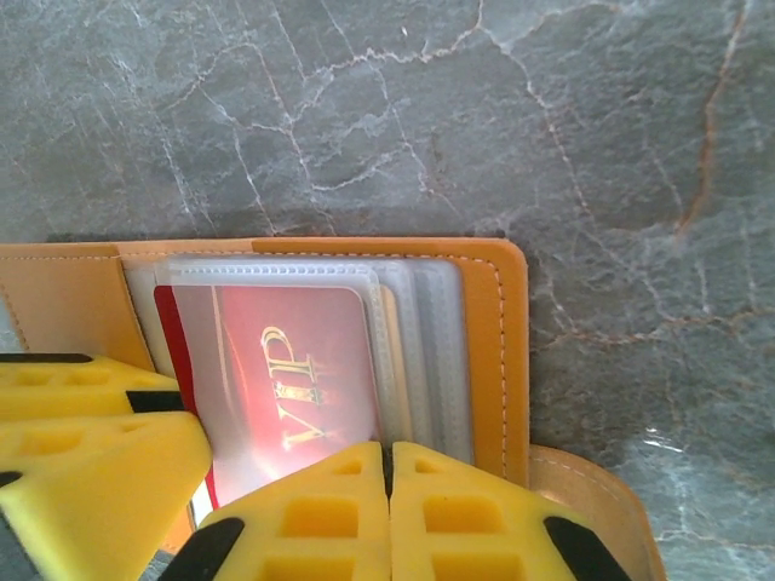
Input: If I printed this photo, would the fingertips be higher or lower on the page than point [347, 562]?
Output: higher
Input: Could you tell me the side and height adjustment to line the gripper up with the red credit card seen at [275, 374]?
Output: 2.5 centimetres left, 1.3 centimetres up
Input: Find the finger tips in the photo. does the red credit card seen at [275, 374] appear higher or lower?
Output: higher
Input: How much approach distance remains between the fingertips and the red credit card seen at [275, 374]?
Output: 1.2 centimetres
